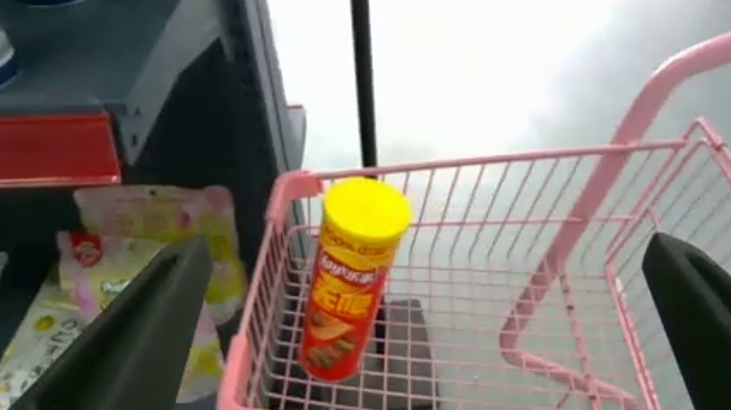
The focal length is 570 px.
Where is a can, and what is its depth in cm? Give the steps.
Pixel: (347, 281)
Edges: (312, 274), (386, 285)
Span in pixels = √((386 − 312)² + (285 − 274)²) = 75 px
Physical span ≈ 6.1 cm
Distance from the camera = focal length × physical span ÷ span in pixels = 570 × 6.1 ÷ 75 = 46.4 cm
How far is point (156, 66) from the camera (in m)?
0.373
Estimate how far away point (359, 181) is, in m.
0.451
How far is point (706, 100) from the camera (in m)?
2.019
